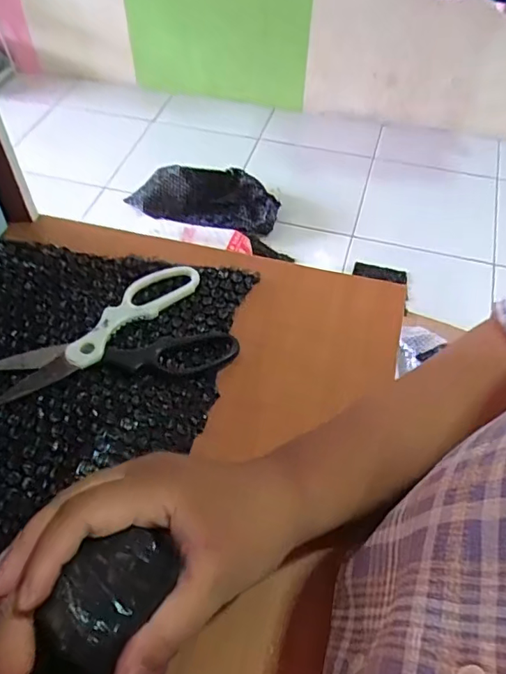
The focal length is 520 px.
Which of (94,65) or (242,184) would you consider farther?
(94,65)

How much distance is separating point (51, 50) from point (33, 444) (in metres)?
2.039

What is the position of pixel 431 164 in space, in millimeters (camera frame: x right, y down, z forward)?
(582, -563, 1729)

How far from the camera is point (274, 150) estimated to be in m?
1.833

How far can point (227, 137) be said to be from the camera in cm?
183.6

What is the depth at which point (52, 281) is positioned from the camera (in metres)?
0.465

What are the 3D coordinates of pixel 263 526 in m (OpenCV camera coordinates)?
(0.005, 0.097, 0.265)

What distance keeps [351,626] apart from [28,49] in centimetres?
228.9

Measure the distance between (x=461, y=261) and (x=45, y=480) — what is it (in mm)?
1363

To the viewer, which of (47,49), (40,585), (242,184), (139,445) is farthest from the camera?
(47,49)

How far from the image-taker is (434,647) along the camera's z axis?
0.192 meters

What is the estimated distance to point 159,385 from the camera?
0.402 metres

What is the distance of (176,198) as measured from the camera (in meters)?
1.570

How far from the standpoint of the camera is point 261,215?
1.569 meters

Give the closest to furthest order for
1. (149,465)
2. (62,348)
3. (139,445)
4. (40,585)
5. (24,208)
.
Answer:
(40,585)
(149,465)
(139,445)
(62,348)
(24,208)

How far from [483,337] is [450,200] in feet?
4.974

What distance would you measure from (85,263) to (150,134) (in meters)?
1.606

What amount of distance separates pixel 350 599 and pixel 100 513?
0.140 meters

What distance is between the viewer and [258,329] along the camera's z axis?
1.450 ft

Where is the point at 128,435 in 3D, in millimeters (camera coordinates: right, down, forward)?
(-91, 72, 377)

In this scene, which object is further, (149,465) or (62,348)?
(62,348)

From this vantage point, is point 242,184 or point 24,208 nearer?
point 24,208

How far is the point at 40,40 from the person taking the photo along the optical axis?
1.925 m
